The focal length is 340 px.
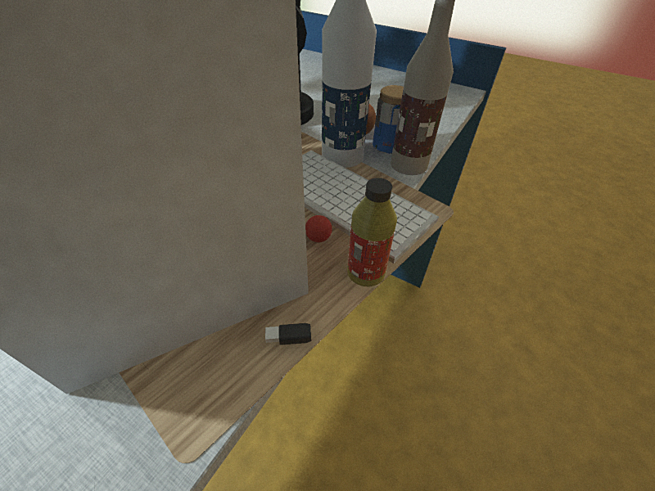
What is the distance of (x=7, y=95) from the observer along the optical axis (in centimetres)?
19.3

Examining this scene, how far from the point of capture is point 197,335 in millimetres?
421

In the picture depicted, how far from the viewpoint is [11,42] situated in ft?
0.591

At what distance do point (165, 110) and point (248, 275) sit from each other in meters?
0.202

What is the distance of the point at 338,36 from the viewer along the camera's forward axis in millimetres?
523

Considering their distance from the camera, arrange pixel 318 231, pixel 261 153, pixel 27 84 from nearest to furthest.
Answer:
1. pixel 27 84
2. pixel 261 153
3. pixel 318 231

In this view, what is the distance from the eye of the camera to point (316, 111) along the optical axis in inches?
33.89

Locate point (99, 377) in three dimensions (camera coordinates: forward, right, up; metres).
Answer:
(0.387, -0.259, -0.150)

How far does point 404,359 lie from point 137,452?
1190mm

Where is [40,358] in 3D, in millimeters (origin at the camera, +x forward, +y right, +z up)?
(328, -276, -108)

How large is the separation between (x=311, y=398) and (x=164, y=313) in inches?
41.16

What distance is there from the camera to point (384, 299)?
1.591 meters

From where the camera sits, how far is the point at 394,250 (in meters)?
0.516

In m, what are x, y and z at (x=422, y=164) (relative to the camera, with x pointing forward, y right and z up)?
(0.664, 0.184, 0.157)

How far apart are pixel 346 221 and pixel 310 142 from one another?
0.279m

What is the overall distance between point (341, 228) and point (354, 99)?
0.753 ft

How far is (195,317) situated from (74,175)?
209 mm

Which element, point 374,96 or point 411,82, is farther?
point 374,96

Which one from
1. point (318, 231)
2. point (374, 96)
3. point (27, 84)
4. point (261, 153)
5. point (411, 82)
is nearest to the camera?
point (27, 84)

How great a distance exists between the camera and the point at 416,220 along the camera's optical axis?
0.559m

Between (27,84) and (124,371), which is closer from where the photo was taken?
(27,84)

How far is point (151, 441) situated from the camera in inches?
13.76

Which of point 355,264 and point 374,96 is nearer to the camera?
point 355,264
